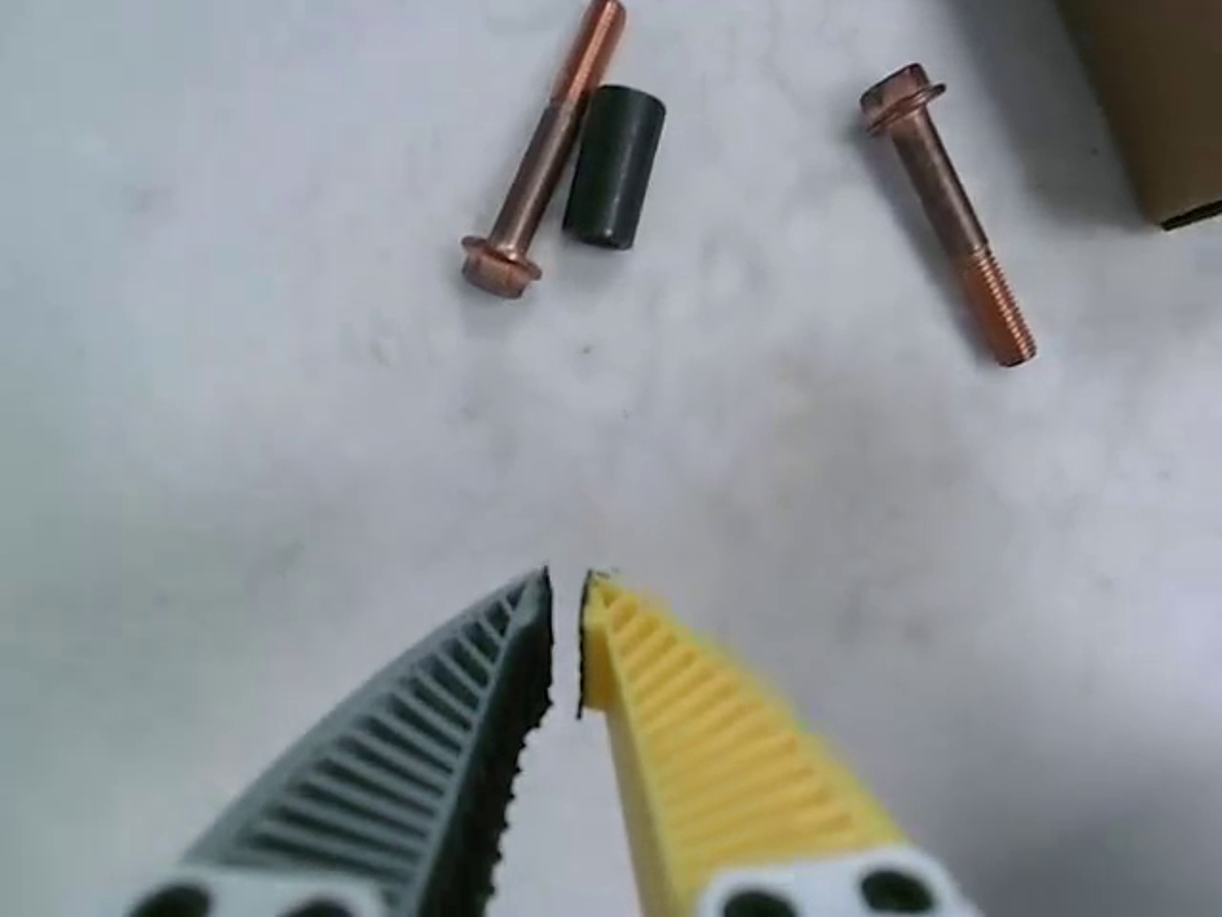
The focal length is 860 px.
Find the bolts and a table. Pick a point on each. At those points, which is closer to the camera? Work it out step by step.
Bolts: pixel (951, 211), depth ~ 20.7 cm
Table: pixel (231, 381), depth ~ 22.9 cm
Comparison: 20.7 < 22.9
Closer to the camera: bolts
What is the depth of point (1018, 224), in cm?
21.7
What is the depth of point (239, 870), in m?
0.075
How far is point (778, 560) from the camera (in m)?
0.223
